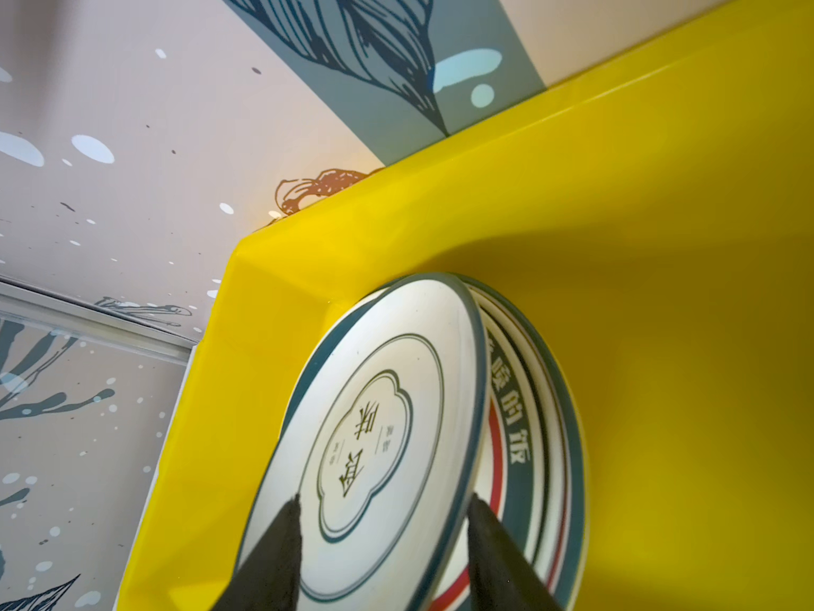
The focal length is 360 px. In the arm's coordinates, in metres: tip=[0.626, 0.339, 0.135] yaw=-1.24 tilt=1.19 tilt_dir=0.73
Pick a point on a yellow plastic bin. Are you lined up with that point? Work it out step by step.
Yellow plastic bin: at (670, 204)
Spot straight below the gripper: (420, 520)
Error right in the picture: about 0.088 m
Error up in the picture: about 0.094 m
Picture right, in the arm's axes = (cos(yaw), sin(yaw)) = (cos(-1.24), sin(-1.24)) = (0.325, -0.946)
Picture up, in the arm's axes = (-sin(yaw), cos(yaw)) = (0.946, 0.325)
Move = error right * picture right + error up * picture up = 0.088 * (0.325, -0.946) + 0.094 * (0.946, 0.325) = (0.118, -0.053) m
Goal = tip + move = (0.626, 0.339) + (0.118, -0.053) = (0.744, 0.286) m
Length of the move = sqrt(0.118^2 + (-0.053)^2) = 0.129 m
Lined up (within 0.02 m)? 0.129 >= 0.02, so no
